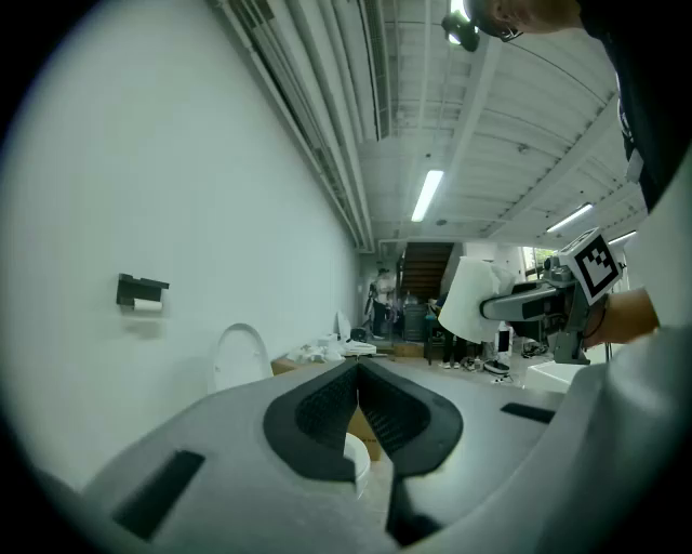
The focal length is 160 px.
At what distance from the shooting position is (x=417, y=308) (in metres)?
3.780

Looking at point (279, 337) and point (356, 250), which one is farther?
point (356, 250)

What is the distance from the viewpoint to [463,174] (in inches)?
73.59

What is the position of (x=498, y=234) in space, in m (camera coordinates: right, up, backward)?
(3.541, 1.015, -2.991)

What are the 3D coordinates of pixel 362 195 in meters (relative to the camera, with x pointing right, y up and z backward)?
(0.184, 1.117, -2.083)

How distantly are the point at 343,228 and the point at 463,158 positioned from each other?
7.476ft

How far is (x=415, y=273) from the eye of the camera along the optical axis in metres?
4.698

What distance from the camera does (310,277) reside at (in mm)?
1779

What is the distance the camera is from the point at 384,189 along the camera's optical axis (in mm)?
2445

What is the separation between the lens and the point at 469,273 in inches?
7.61

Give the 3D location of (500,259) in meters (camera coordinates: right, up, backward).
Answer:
(3.577, 0.426, -3.045)

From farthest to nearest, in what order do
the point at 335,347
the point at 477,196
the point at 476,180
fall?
the point at 477,196 → the point at 476,180 → the point at 335,347

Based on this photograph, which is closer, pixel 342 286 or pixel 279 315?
pixel 279 315

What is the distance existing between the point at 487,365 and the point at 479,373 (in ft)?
0.655

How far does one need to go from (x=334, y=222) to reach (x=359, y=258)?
2.424 metres

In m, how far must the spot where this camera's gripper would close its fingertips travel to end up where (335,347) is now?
1.445

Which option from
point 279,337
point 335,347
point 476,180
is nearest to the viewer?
point 279,337

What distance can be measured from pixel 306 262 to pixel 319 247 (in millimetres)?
397

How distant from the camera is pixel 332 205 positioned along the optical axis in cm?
241.0

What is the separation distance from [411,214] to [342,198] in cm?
133.3

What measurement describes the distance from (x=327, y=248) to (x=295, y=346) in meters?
1.357

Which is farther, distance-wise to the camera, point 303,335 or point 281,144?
point 303,335

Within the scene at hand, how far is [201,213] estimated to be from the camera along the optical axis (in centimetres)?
56.6

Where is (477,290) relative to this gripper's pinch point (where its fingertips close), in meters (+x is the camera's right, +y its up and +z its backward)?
(0.162, 0.036, -0.074)

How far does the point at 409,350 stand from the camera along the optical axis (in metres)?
3.377

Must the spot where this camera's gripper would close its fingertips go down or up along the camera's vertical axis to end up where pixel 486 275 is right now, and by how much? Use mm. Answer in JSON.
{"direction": "up", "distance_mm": 56}

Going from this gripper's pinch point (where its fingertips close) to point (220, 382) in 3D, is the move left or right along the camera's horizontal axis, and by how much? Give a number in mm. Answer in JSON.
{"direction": "left", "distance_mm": 514}
